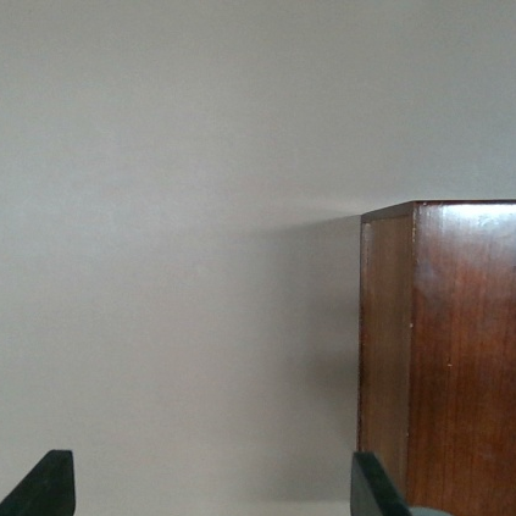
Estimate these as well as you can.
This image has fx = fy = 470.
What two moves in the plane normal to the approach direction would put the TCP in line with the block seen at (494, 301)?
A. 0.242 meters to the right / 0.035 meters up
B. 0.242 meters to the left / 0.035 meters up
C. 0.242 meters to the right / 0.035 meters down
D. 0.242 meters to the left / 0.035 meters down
A. 0.242 meters to the right / 0.035 meters up
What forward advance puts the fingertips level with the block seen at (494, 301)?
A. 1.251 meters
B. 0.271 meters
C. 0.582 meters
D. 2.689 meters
B. 0.271 meters
